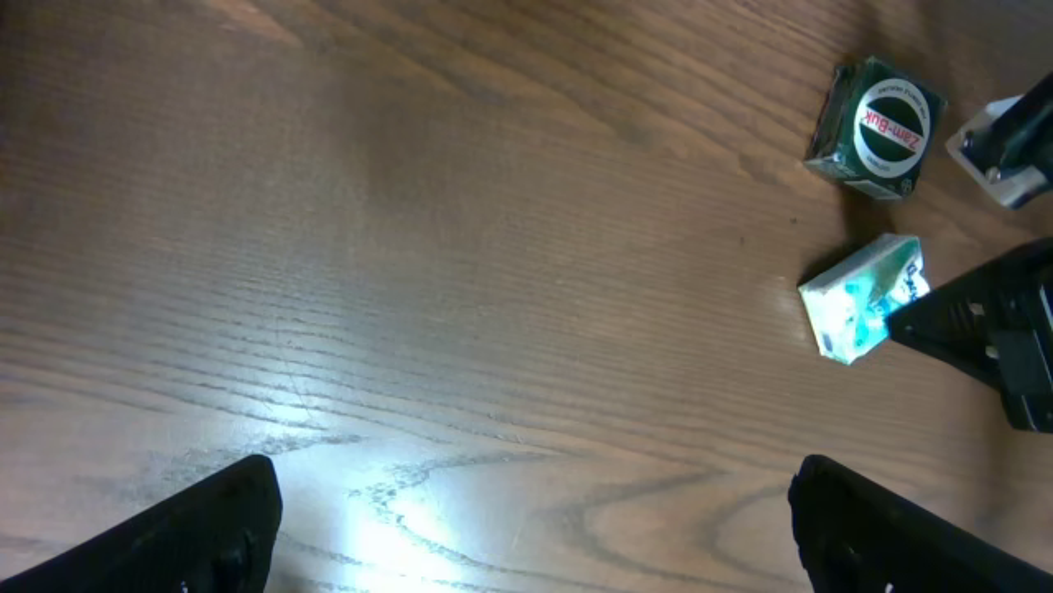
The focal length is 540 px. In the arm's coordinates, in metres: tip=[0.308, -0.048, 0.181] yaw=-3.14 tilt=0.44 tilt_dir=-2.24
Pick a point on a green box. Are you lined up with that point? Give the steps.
Green box: at (882, 112)
Where the gripper would land: (423, 321)
Error right in the picture ≈ 0.259 m
Error up in the picture ≈ 0.120 m
Picture right, in the arm's axes = (cos(yaw), sin(yaw)) = (cos(-3.14), sin(-3.14)) = (-1.000, -0.002)
Picture up, in the arm's axes = (-sin(yaw), cos(yaw)) = (0.002, -1.000)
Move = error right · picture right + error up · picture up = 0.259 · (-1.000, -0.002) + 0.120 · (0.002, -1.000) = (-0.259, -0.121) m
Goal = tip + move = (0.308, -0.048) + (-0.259, -0.121) = (0.049, -0.169) m
Length of the move = √((-0.259)² + (-0.121)²) = 0.286 m
Lined up (within 0.02 m)? 0.286 ≥ 0.02, so no
